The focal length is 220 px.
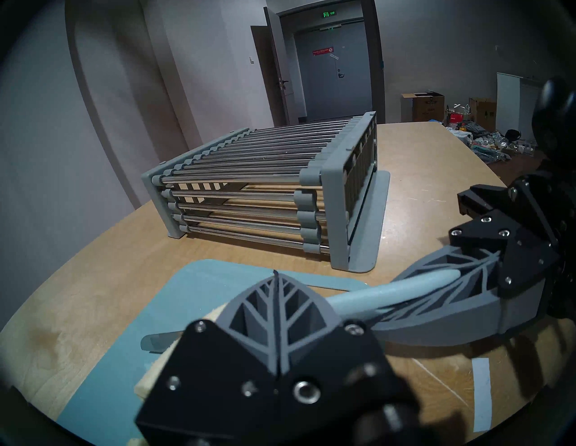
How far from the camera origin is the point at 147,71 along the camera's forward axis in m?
1.45

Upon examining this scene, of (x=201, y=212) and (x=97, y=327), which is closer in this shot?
(x=97, y=327)

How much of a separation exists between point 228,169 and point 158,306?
13.7 centimetres

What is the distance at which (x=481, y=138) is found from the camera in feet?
6.87

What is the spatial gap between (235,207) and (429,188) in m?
0.24

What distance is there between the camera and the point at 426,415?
8.3 cm

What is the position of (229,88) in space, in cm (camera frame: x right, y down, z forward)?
(-53.0, -133.8, 207.4)

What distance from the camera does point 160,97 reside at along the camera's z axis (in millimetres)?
1595

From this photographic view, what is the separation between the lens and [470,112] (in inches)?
96.39

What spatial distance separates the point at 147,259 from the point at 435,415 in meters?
0.30

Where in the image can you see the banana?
[215, 315]

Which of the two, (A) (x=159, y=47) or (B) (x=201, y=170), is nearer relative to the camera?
(B) (x=201, y=170)

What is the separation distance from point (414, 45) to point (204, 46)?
3008 millimetres

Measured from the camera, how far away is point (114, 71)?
121.4 cm

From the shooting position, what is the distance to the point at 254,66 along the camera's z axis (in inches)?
112.26

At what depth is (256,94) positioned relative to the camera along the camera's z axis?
9.575ft

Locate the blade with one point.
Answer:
(161, 339)

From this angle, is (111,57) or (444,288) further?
(111,57)

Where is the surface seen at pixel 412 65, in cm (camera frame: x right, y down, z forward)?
(196.7, -236.2, 285.1)
